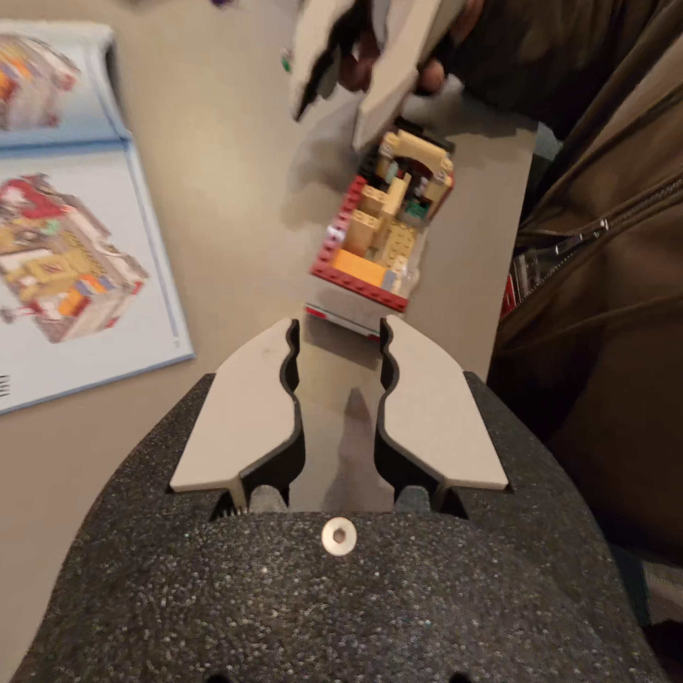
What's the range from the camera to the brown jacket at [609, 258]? The brown jacket at [609, 258] sits about 198 mm away.
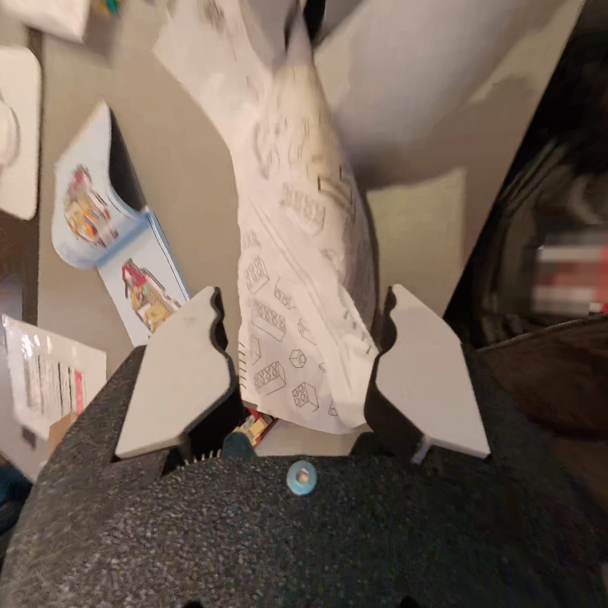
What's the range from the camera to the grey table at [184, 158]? The grey table at [184, 158] sits about 281 mm away.
